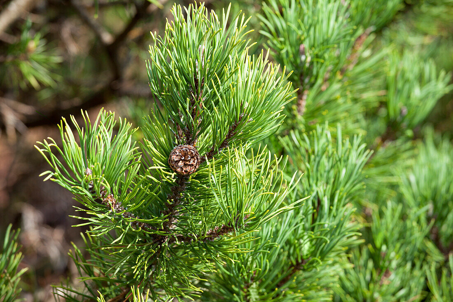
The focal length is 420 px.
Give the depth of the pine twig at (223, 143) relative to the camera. Somewhere near 40.4 cm.
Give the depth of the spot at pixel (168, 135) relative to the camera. Somewhere near 40.5 cm.
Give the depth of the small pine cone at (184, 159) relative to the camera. Somewhere near 37.8 cm.
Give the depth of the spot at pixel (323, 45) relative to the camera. Somewhere near 52.0 cm.
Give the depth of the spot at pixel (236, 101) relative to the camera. Somewhere near 38.5 cm.
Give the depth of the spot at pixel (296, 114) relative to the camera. Somewhere near 53.5 cm.
